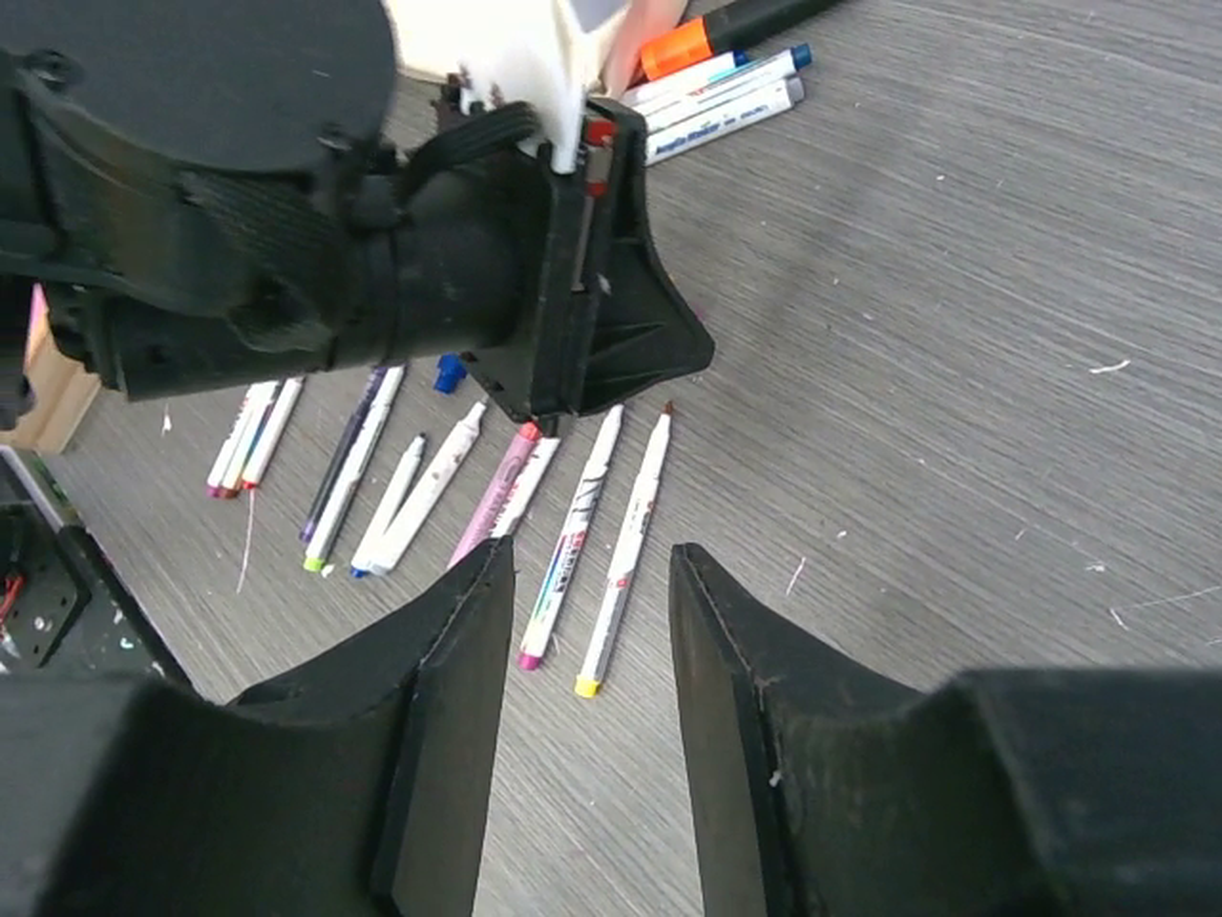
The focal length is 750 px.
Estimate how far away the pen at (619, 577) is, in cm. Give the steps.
Real size ≈ 13.4 cm
Endpoints: (586, 695), (669, 403)
Size in the image = √((669 − 586)² + (695 − 403)²) = 304 px
Depth = focal length × real size / size in the image = 750 × 13.4 / 304 = 33.1 cm
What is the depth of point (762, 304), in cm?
33.2
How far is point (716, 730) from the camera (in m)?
0.088
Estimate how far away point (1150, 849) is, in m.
0.030
